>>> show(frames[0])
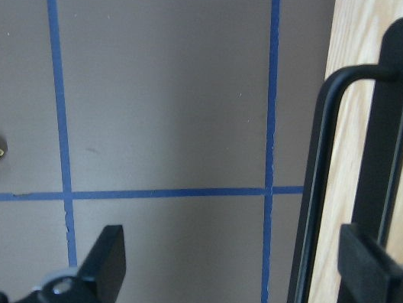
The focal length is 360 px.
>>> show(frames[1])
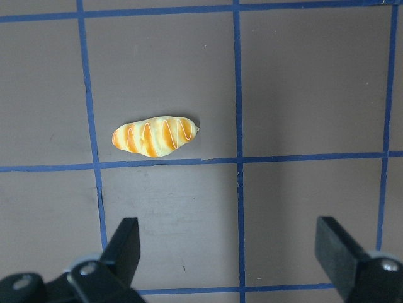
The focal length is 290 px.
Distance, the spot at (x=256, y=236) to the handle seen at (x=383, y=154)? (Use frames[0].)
0.286 m.
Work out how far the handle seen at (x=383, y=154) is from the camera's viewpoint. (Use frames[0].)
0.183 m.
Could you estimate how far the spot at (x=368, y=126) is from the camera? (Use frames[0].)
0.195 m.
